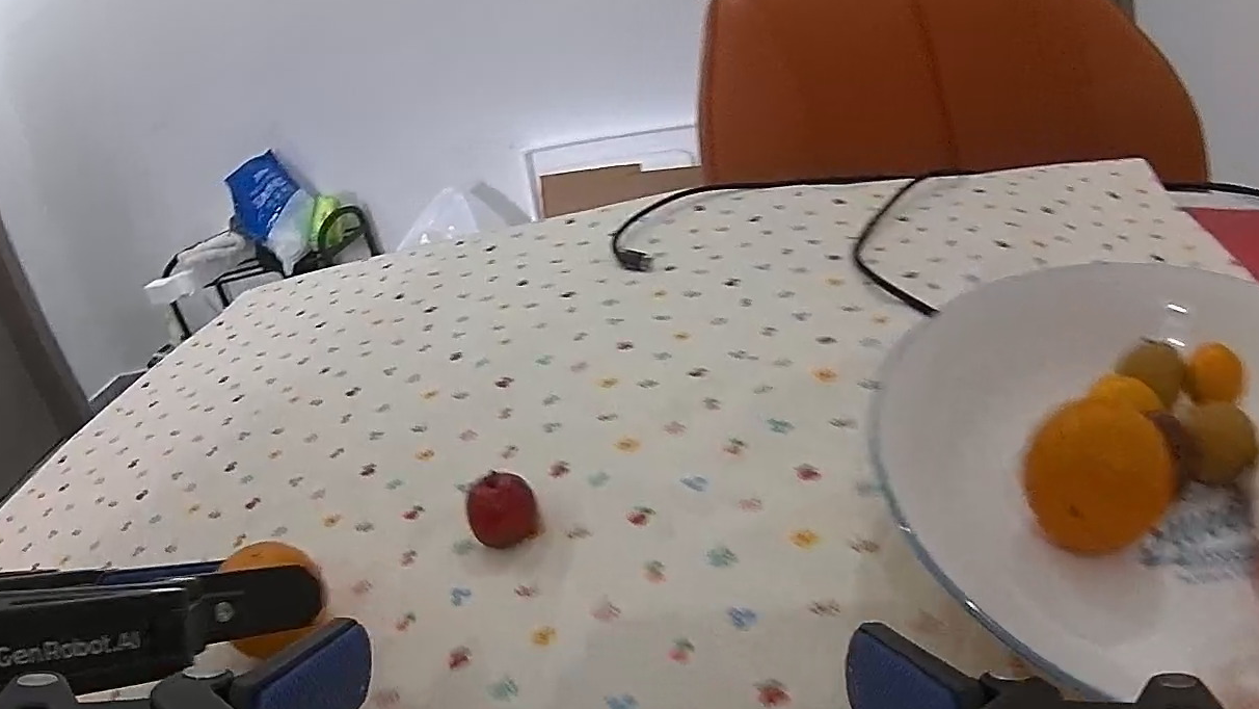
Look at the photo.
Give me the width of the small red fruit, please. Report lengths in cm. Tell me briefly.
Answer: Somewhere near 2.4 cm.
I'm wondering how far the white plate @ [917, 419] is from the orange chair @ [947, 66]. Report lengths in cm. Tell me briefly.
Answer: About 52.4 cm.
